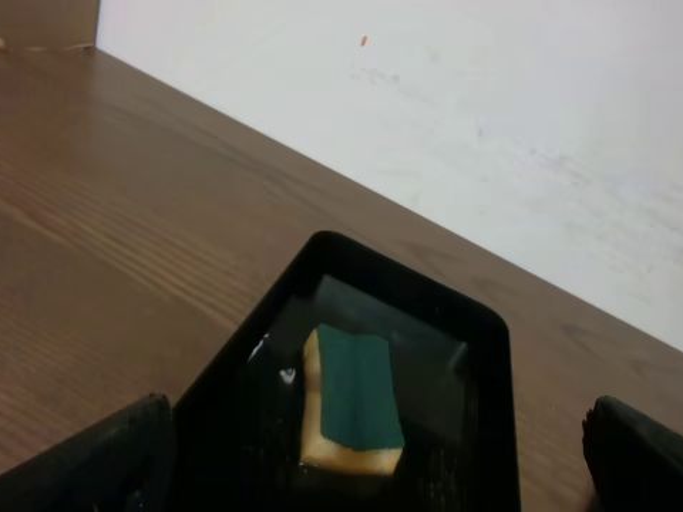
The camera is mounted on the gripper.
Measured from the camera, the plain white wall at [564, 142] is 510 millimeters away.
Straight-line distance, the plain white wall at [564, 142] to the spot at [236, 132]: 400 millimeters.
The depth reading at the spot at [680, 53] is 442 millimeters.
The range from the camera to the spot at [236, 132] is 603 millimeters.
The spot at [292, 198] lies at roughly 518 millimeters from the camera.
